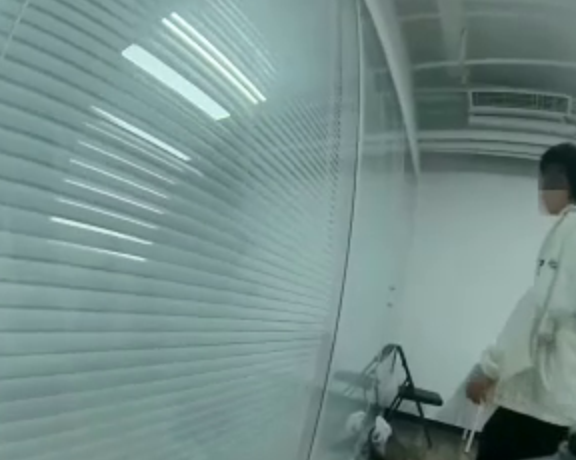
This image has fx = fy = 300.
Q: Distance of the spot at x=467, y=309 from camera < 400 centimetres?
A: Yes
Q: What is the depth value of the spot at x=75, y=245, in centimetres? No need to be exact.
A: It's 25 centimetres away.
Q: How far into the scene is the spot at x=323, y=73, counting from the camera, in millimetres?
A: Its depth is about 862 millimetres.
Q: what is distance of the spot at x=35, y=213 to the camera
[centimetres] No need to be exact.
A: 22 centimetres from the camera.
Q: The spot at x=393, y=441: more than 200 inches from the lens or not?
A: No
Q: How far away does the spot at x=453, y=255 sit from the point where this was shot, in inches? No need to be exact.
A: Approximately 119 inches.
